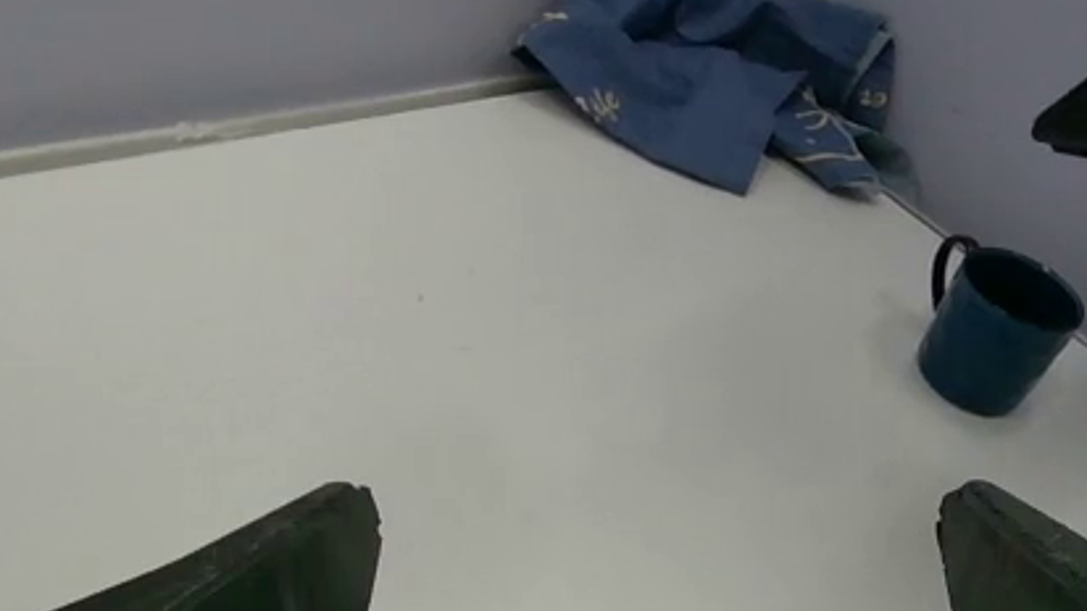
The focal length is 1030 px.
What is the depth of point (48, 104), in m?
0.63
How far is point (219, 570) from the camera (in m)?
0.10
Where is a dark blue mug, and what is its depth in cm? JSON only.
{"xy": [1009, 314], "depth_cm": 66.8}
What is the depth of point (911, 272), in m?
0.83
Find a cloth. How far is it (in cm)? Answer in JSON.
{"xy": [698, 72], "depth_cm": 89.7}
